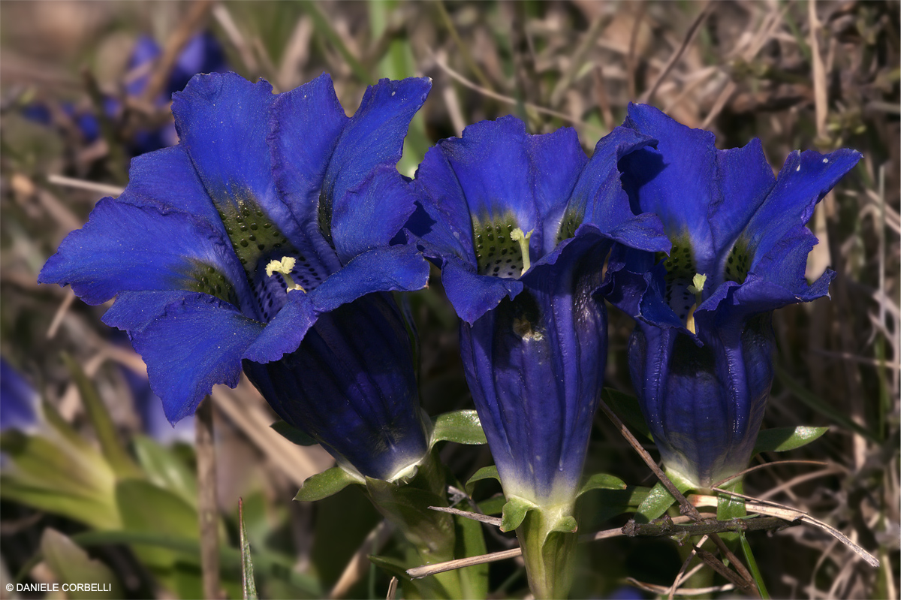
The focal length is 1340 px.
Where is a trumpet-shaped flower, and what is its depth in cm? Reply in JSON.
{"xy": [532, 293], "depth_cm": 15.8}
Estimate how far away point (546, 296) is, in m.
0.158
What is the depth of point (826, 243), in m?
0.220
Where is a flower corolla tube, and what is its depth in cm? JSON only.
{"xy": [269, 260], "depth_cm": 17.5}
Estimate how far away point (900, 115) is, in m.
0.219
